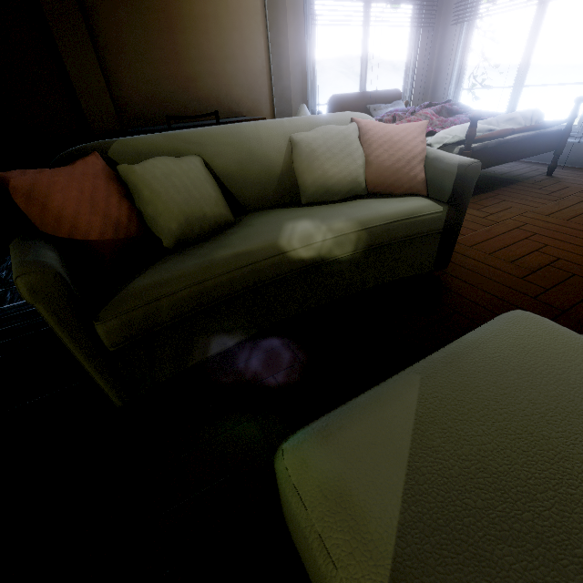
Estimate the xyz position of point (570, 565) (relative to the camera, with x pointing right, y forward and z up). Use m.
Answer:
(0.42, 0.44, -0.42)

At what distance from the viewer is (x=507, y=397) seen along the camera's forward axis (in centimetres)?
68

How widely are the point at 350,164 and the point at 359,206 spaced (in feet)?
0.78

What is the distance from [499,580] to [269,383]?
0.89 meters

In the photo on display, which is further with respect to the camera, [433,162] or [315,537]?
[433,162]

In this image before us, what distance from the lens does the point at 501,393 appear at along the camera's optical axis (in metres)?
0.69

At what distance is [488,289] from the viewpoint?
1.67 m

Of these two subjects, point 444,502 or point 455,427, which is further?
point 455,427

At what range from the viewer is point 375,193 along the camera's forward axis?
1689 millimetres

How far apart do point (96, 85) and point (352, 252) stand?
3.32 meters

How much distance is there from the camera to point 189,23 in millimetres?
3078

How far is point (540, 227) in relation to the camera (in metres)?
2.29

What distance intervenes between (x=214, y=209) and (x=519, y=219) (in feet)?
8.33

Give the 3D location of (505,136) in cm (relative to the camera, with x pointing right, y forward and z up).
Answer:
(194, 265, 141)

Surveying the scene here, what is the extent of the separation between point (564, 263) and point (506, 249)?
0.32 m

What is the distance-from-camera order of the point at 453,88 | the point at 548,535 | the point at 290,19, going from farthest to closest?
the point at 453,88 → the point at 290,19 → the point at 548,535

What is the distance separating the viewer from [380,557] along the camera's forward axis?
46cm

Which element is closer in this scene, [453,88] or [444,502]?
[444,502]

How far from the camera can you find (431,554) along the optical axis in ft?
1.52

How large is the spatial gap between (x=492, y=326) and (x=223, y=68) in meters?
3.95

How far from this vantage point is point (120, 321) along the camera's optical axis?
3.07ft

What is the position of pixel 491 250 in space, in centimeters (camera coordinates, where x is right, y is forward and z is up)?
(140, 204, 29)

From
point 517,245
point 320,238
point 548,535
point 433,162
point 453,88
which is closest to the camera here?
point 548,535
